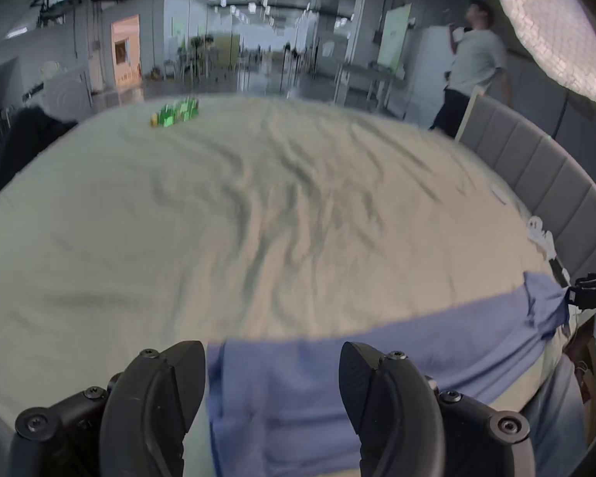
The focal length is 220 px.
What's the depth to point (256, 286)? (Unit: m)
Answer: 0.222
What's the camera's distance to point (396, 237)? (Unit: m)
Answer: 0.324
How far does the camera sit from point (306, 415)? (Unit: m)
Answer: 0.146
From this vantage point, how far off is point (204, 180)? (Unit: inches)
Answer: 13.0
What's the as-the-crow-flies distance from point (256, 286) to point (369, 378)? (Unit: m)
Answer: 0.164
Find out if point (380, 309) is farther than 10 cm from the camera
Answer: yes
